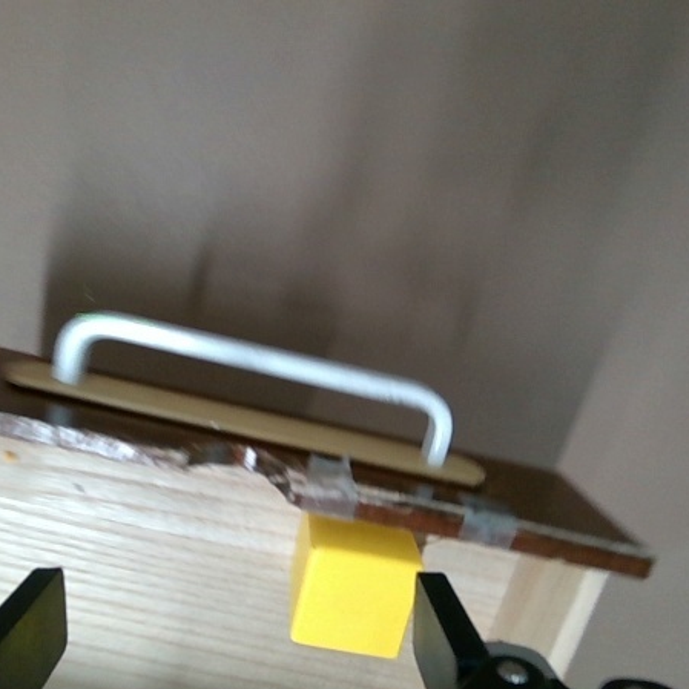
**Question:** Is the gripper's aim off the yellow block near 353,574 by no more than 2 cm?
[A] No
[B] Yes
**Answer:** A

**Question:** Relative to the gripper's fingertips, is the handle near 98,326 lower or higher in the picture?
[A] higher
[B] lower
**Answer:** A

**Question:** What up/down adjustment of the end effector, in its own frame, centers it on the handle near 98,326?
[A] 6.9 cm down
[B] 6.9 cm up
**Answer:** B

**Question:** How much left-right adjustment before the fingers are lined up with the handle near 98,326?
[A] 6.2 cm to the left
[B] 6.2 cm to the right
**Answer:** A

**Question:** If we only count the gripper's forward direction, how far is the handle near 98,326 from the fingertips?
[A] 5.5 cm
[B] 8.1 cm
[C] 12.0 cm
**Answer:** B

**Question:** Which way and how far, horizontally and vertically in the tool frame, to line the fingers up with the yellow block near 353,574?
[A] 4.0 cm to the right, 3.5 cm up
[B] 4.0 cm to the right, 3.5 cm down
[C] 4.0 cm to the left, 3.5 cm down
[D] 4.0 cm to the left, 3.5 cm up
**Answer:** B

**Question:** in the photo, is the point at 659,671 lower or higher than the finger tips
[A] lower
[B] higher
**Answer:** A

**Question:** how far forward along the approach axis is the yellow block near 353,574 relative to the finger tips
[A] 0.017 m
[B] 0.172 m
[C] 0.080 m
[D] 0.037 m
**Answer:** C

